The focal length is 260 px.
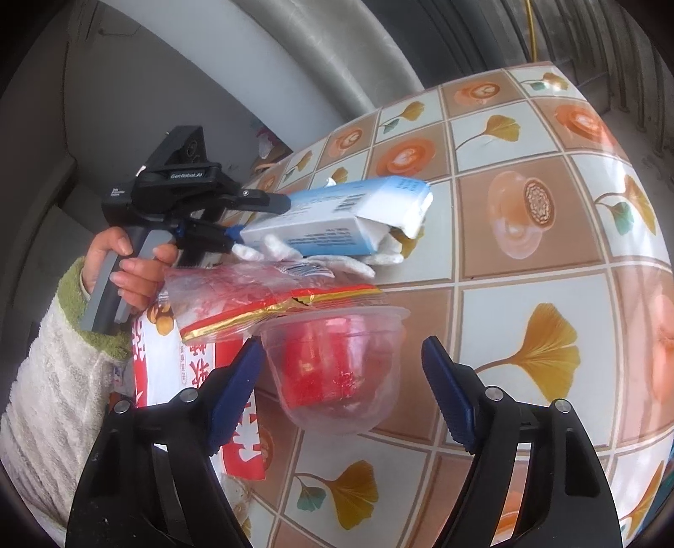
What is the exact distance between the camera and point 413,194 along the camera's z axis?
160mm

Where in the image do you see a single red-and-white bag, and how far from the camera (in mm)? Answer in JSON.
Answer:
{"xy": [185, 371], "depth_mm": 154}

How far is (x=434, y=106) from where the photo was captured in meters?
0.246

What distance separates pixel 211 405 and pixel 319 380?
0.048m

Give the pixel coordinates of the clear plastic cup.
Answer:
[337, 366]

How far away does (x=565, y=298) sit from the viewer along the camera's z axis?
0.330ft

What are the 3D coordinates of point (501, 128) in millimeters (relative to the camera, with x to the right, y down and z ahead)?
(141, -136, 173)

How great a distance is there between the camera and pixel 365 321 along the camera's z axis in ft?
0.363

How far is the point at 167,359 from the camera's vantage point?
0.163 metres

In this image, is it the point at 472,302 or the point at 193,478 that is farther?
the point at 472,302

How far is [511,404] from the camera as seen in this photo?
6.1 cm

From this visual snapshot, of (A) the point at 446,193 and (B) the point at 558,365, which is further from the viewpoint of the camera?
(A) the point at 446,193

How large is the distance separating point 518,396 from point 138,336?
11.12 inches

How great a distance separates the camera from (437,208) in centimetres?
18.3

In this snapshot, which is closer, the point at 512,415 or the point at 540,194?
the point at 512,415

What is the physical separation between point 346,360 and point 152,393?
0.572 ft

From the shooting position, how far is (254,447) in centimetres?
12.7

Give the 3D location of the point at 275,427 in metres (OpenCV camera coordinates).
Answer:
(-0.054, 0.117, 0.180)

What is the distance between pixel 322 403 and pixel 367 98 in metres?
0.773
